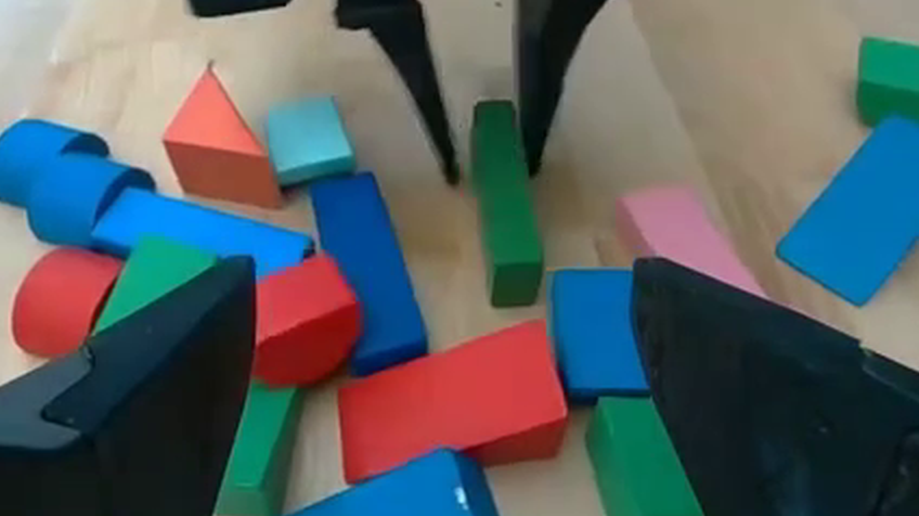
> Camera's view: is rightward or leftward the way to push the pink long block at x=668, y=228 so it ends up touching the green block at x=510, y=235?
Leftward
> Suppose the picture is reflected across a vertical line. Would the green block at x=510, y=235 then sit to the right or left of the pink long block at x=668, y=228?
Right
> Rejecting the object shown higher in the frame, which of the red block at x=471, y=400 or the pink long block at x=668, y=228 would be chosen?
The red block
